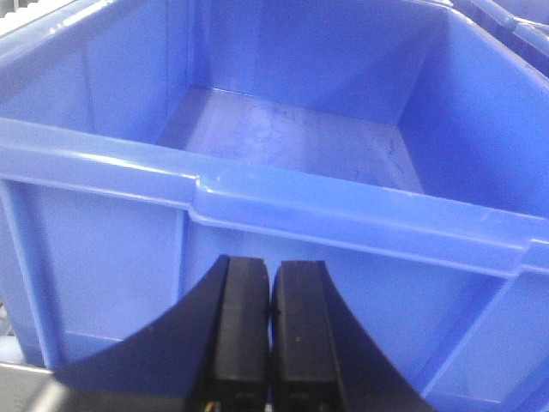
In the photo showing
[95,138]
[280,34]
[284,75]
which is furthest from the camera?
[284,75]

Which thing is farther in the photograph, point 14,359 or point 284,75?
point 284,75

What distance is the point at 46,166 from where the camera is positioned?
15.4 centimetres

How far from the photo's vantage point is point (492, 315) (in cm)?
19.8

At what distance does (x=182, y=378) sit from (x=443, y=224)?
0.123 metres

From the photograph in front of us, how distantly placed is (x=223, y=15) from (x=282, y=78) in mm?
111

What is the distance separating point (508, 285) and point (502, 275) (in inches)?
0.50

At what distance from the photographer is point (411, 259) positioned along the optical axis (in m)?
0.161

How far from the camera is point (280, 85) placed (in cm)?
59.2

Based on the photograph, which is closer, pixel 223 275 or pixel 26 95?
pixel 223 275

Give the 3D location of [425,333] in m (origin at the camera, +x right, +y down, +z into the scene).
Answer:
(0.078, 0.071, 0.206)

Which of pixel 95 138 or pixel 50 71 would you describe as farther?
pixel 50 71

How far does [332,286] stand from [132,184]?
3.45 inches

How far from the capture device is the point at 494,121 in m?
0.369

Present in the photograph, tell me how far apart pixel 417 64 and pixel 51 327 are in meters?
0.512

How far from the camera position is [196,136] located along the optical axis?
49.2 cm

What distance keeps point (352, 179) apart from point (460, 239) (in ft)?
1.070

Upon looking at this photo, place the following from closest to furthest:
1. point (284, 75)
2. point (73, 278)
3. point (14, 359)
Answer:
point (73, 278), point (14, 359), point (284, 75)

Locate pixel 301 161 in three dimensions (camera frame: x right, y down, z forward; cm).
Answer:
(4.3, -2.9, 49.1)

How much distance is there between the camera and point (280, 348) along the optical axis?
0.080 metres

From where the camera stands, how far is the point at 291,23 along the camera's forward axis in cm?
53.8

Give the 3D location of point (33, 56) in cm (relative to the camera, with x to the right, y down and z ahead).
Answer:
(-11.6, -6.5, 21.5)

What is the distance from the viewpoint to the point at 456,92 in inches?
17.69
